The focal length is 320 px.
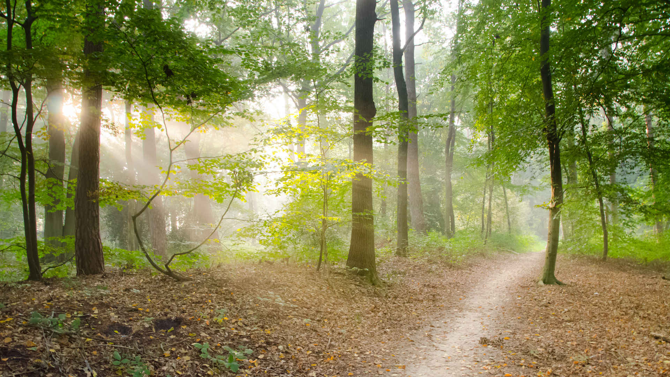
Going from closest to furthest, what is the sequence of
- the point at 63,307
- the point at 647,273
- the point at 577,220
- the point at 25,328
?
the point at 25,328 < the point at 63,307 < the point at 647,273 < the point at 577,220

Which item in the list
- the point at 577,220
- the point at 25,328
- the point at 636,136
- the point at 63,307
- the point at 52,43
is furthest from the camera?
the point at 577,220

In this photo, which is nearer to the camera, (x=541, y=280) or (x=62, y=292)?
(x=62, y=292)

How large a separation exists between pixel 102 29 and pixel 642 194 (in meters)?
15.8

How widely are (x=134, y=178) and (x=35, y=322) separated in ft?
53.1

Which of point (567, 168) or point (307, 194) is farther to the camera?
point (567, 168)

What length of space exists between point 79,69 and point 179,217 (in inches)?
618

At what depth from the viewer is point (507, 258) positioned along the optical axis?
1734 centimetres

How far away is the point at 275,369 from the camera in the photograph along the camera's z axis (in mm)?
3928

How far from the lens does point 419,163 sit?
949 inches

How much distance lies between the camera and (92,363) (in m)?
3.12

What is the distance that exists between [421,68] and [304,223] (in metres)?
25.7

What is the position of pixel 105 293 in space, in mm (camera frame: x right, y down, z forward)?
(-3466, 1584, 4785)

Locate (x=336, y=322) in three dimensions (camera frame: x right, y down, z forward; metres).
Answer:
(0.02, 2.40, 5.71)

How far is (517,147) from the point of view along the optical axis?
864cm

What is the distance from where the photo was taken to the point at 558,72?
766 centimetres

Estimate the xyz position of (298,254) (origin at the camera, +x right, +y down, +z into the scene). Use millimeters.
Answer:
(-1045, 1887, 8992)

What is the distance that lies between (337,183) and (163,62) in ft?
13.2

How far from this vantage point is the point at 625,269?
34.3 feet

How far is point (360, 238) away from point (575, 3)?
22.3 feet

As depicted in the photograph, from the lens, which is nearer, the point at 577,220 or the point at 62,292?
the point at 62,292

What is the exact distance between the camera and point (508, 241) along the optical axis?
883 inches

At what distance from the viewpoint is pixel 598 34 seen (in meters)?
6.28
